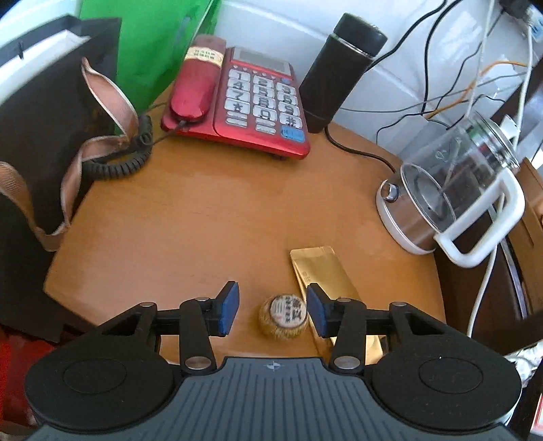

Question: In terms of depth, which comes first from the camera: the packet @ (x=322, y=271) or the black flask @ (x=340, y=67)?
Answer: The packet.

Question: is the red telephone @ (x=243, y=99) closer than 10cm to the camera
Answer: No.

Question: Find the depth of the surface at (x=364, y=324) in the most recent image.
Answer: 7.7cm.

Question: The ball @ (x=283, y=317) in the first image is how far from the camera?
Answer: 17.3cm.

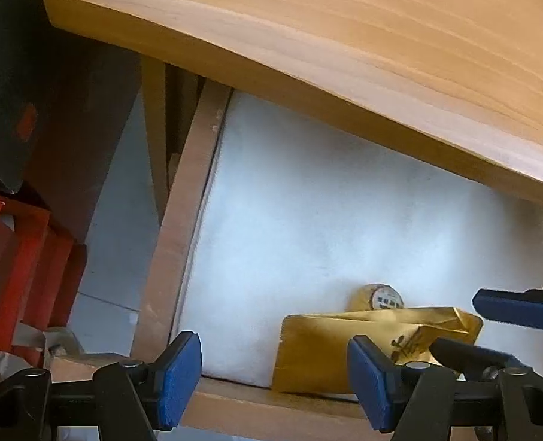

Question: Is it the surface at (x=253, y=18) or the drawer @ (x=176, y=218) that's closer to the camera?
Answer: The surface at (x=253, y=18).

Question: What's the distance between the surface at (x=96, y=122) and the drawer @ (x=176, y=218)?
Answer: 33.8cm.

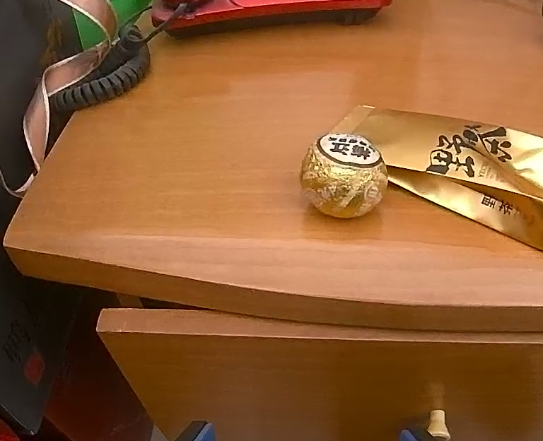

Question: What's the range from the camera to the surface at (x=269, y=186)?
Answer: 25.6cm.

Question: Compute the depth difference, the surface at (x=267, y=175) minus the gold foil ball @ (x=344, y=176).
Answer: 4.7cm.

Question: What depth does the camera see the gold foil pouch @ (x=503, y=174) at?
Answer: 22.1cm.

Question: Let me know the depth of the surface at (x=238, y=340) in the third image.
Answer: 23.7cm.

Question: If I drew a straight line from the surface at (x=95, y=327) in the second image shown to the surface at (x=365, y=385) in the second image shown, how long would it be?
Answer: 51.9cm.

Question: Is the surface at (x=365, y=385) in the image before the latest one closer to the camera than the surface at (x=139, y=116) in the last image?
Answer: Yes.

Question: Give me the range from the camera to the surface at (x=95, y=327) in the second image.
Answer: 54.9cm.

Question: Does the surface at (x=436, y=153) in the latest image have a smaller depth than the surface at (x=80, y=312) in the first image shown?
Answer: No.

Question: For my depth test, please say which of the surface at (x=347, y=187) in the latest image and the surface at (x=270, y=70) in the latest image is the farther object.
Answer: The surface at (x=270, y=70) in the latest image.

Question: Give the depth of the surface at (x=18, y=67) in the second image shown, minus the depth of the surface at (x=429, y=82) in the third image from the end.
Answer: -12.3cm.

